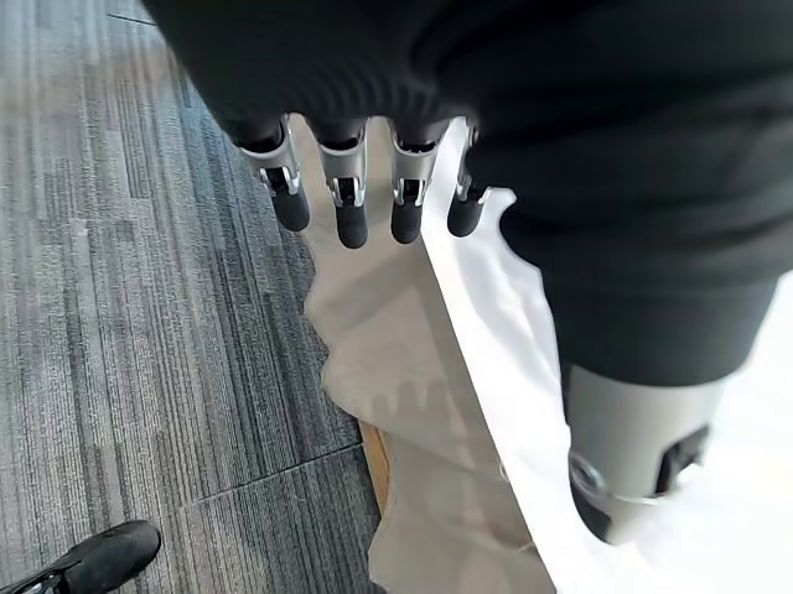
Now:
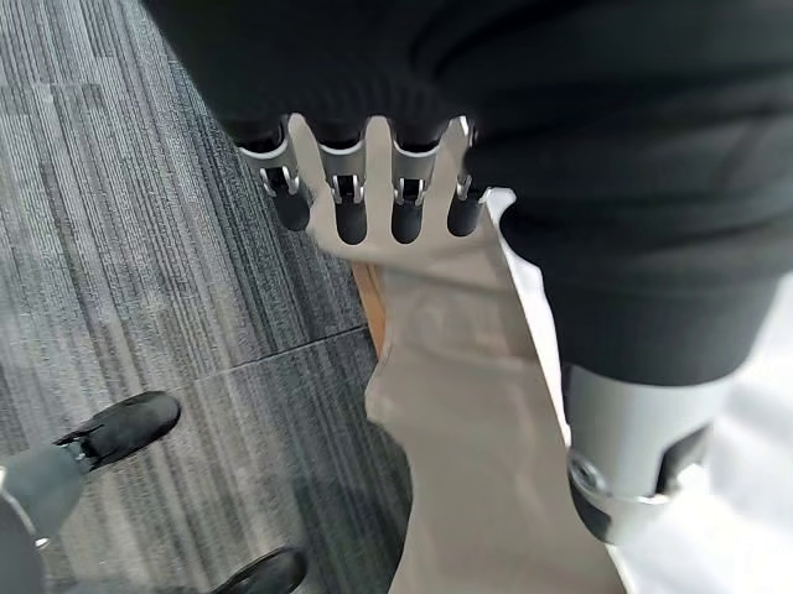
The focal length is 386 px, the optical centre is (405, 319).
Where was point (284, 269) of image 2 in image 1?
[281, 388]
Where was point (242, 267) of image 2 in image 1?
[241, 387]
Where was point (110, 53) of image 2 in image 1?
[146, 195]
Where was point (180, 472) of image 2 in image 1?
out of view
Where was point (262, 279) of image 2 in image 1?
[259, 398]
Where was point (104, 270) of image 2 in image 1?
[108, 391]
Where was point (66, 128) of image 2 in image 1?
[95, 258]
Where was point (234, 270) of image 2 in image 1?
[233, 390]
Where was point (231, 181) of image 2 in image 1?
[240, 306]
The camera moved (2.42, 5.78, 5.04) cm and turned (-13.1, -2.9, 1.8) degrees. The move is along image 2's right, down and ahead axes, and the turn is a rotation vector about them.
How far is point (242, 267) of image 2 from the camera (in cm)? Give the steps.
Same point in image 1: (241, 387)
Lens distortion: small
With the camera's turn undone = (241, 387) rotated by (13.1, 2.9, -1.8) degrees = (267, 302)
Disparity in y = 302 - 267 = 35 px
Pixels from centre = 302 - 319 = -17 px
Depth = (focal length · move down - pixels from centre · move ahead) / disparity = (386 · 5.78 - (-17) · 5.04) / 35 = (2231.08 - (-85.68)) / 35 = 2316.76 / 35 = 66.2 cm
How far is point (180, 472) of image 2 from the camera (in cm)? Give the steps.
Same point in image 1: out of view, so can't triangulate
Depth by eye ≈ 58.3 cm
